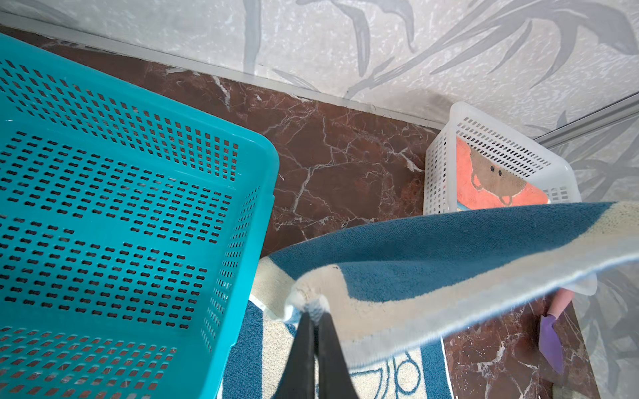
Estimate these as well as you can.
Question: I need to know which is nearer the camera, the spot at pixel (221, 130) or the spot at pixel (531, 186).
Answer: The spot at pixel (221, 130).

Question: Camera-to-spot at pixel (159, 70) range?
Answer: About 34.8 centimeters.

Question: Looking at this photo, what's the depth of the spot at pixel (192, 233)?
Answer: About 30.3 centimeters.

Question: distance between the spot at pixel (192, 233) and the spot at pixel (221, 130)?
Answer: About 14.0 centimeters.

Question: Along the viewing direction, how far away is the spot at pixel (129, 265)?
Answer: About 27.1 centimeters.

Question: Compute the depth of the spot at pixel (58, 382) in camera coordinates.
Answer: About 18.6 centimeters.

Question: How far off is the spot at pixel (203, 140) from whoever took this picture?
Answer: About 26.4 centimeters.

